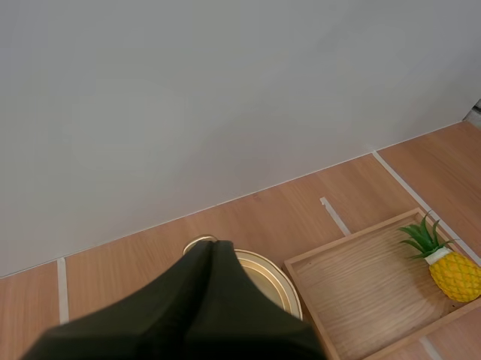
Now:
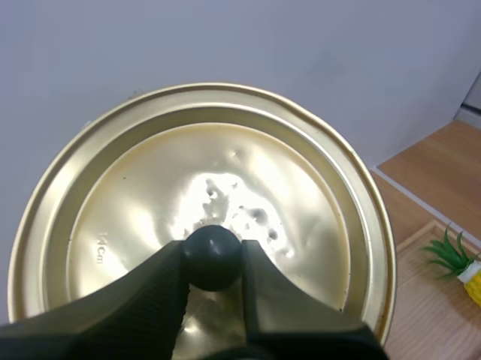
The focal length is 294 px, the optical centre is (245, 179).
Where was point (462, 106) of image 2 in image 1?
[474, 108]
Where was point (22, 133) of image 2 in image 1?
[56, 40]
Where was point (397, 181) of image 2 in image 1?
[393, 168]
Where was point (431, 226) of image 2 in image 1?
[414, 212]
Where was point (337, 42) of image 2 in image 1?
[359, 13]
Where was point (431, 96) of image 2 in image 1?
[444, 91]
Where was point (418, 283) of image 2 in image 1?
[389, 259]
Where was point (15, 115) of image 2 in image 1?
[53, 20]
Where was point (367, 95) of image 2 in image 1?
[379, 75]
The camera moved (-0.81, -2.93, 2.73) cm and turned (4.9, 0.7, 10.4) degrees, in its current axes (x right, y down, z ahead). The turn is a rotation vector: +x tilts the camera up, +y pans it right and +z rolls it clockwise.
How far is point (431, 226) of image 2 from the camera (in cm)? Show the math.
Match in image 1: (414, 212)
Lens distortion: small
With the camera's turn undone = (414, 212) rotated by (-4.9, -0.7, -10.4) degrees = (416, 206)
Parallax in y = 206 - 226 = -20 px
Pixels from centre = 206 - 179 = 27 px
Depth = (focal length * move down - pixels from centre * move ahead) / parallax = (294 * (-2.93) - 27 * 2.73) / (-20) = (-861.42 - 73.71) / (-20) = -935.13 / (-20) = 46.8 cm
